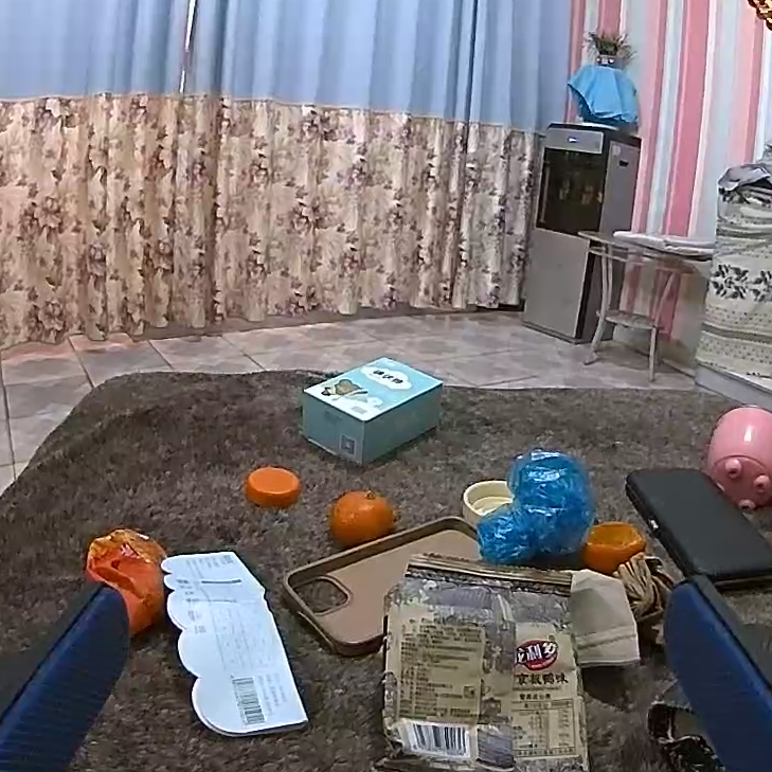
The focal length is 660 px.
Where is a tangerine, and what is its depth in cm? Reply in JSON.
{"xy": [362, 517], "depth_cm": 43.1}
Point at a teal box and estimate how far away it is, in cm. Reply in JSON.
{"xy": [373, 409], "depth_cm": 53.6}
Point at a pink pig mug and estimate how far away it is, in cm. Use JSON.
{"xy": [754, 456], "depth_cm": 49.8}
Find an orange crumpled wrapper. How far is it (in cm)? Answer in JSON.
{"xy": [124, 568], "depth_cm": 34.9}
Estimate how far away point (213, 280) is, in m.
2.534
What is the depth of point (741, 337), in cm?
213.0
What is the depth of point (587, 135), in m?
2.791
